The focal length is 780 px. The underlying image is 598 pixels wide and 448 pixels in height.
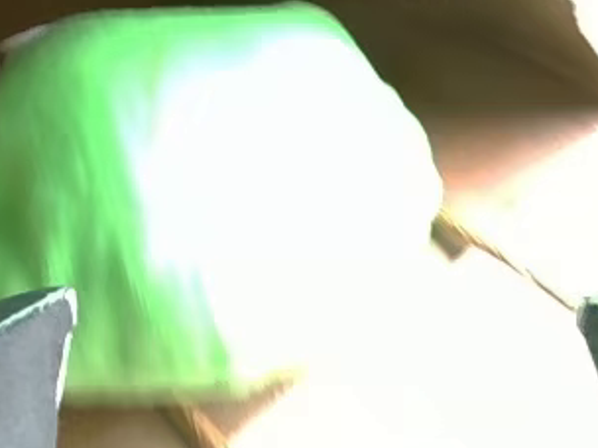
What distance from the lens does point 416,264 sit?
18.5 cm

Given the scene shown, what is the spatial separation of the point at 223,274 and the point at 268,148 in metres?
0.027

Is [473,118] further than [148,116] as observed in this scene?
Yes

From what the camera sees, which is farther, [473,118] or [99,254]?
[473,118]

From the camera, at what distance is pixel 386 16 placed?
24.9 cm

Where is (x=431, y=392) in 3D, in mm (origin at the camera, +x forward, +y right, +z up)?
(164, 28, -35)

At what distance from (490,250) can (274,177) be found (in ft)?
0.217

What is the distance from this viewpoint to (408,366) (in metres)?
0.168

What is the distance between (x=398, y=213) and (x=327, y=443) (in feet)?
0.161

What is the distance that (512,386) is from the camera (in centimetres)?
16.6

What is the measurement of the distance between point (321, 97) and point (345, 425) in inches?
2.64

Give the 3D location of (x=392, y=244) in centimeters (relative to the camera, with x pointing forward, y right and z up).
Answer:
(16.4, 1.9, -0.4)

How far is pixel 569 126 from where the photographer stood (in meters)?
0.214

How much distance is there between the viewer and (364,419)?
0.160m

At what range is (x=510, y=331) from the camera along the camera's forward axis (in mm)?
174

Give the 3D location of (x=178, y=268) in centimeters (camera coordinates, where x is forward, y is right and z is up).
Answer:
(13.4, -2.1, -0.8)

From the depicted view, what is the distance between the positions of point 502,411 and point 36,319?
0.347 ft

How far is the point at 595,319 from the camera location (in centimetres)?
10.3

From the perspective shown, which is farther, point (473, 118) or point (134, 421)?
point (473, 118)

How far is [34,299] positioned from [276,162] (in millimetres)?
66

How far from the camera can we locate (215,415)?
6.29 inches
